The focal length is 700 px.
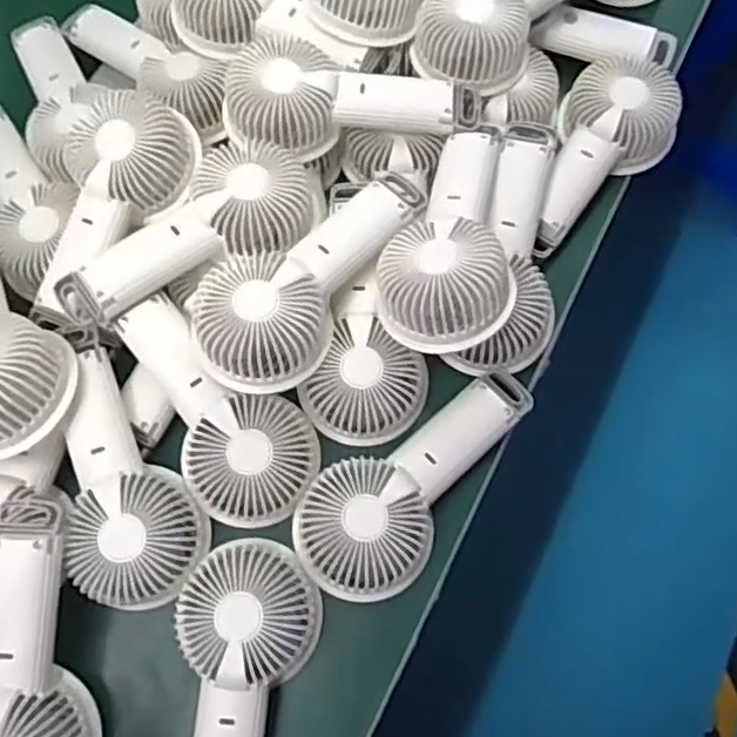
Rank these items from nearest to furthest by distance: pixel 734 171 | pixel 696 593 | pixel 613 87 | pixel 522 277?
pixel 522 277 → pixel 613 87 → pixel 696 593 → pixel 734 171

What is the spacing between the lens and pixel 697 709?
1070 mm

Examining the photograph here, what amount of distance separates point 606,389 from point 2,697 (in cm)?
116.6

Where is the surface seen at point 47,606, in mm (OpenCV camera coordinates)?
(-186, 137, 402)

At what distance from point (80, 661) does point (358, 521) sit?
20.7cm

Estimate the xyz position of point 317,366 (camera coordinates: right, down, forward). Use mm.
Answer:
(-33, -1, 454)

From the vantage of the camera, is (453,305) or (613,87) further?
(613,87)

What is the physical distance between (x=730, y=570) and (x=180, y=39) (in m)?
1.111

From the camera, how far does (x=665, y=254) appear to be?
137.6 centimetres

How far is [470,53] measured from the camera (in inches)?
20.16

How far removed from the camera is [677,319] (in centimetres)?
130.0

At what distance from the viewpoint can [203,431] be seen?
1.459 ft

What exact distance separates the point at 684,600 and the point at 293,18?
105.1cm

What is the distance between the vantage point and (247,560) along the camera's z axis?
0.424m

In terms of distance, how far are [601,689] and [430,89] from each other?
3.245ft

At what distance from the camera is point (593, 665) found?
112.1 centimetres

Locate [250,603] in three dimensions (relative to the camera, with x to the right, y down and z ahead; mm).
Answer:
(-69, 138, 409)

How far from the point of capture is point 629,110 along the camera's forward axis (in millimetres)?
518

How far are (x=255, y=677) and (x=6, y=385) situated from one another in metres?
0.224

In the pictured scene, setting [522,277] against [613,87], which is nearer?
[522,277]

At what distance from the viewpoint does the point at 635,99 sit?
1.703 feet

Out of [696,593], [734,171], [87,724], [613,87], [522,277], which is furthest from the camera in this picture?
[734,171]

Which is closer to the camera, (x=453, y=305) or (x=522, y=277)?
(x=453, y=305)
